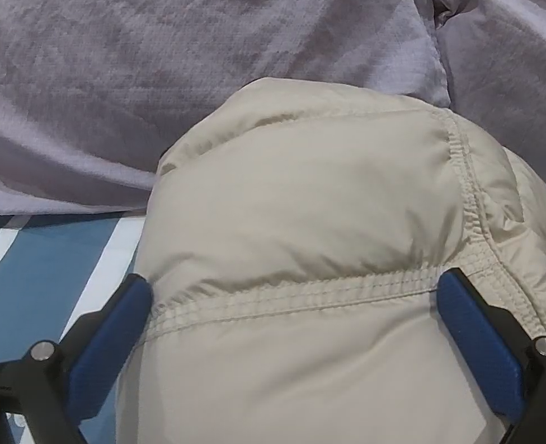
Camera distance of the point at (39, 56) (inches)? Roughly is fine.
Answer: about 8 inches
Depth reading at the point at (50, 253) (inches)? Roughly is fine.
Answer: about 10 inches
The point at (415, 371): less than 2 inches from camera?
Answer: nope
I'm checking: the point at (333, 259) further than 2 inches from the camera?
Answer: yep
